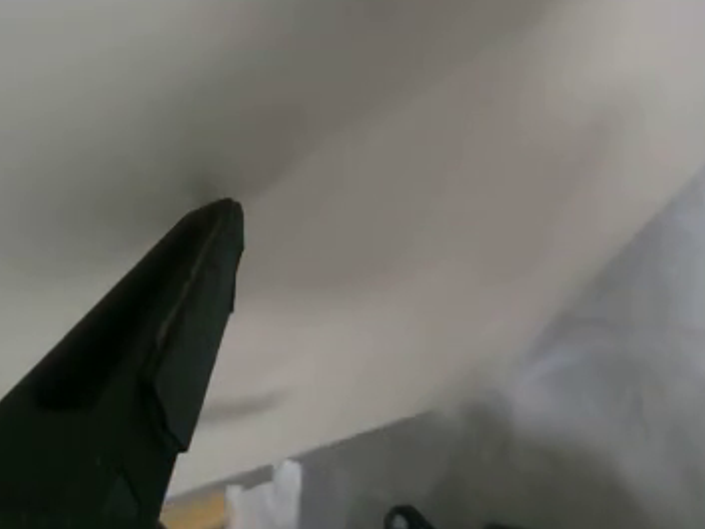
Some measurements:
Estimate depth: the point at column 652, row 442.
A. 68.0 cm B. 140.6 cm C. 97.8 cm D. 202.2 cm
A
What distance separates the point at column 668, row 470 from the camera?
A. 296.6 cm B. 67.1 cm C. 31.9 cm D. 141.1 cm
B
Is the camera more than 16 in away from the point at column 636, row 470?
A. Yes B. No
A
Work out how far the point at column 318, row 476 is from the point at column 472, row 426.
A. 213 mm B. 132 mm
A
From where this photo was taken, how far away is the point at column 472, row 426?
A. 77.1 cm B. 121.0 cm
A
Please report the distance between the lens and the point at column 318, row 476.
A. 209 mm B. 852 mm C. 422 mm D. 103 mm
B
